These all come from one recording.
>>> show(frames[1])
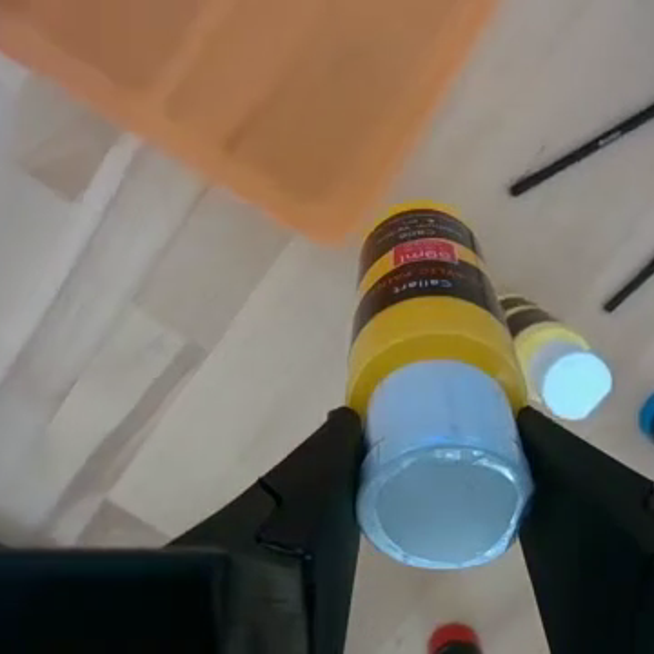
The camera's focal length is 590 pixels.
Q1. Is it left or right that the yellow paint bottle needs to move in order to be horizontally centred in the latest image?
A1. Left

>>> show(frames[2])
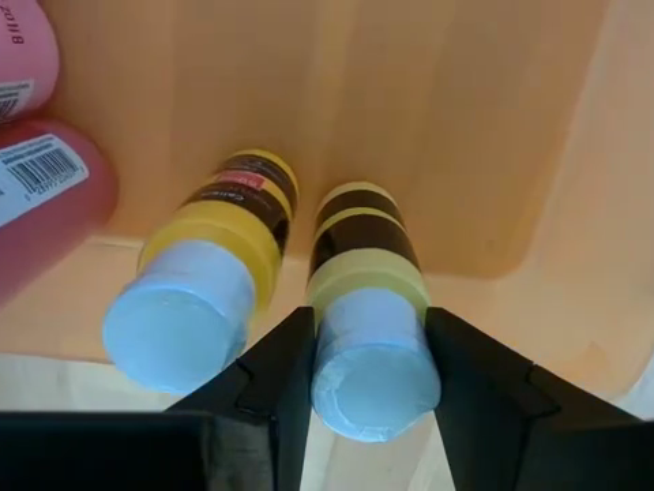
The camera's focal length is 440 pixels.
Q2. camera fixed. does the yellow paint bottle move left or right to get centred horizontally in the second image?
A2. Right

